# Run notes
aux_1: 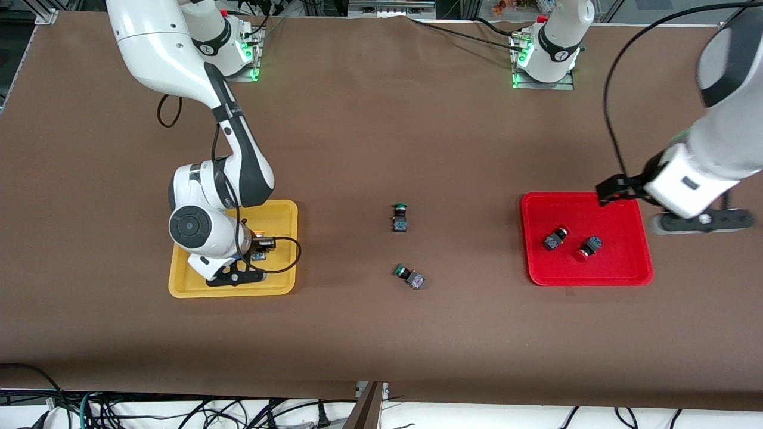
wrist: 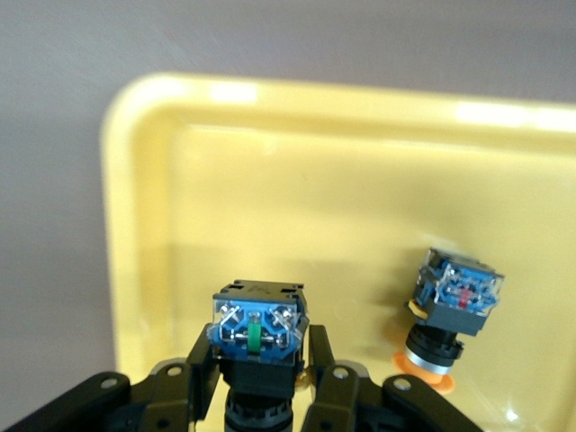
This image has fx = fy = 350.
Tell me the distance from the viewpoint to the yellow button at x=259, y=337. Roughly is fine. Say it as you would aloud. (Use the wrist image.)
thirteen centimetres
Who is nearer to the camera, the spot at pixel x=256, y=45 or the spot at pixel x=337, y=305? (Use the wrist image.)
the spot at pixel x=256, y=45
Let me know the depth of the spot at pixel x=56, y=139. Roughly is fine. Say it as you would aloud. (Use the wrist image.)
twenty centimetres
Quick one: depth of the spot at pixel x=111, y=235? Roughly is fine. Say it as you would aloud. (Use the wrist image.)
nineteen centimetres
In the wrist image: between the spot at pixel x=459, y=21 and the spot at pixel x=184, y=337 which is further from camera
the spot at pixel x=184, y=337
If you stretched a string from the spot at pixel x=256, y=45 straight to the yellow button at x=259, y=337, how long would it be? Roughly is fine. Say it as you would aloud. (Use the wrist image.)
fifteen centimetres
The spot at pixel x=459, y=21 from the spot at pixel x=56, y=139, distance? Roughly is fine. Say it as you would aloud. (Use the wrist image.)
twenty-three centimetres
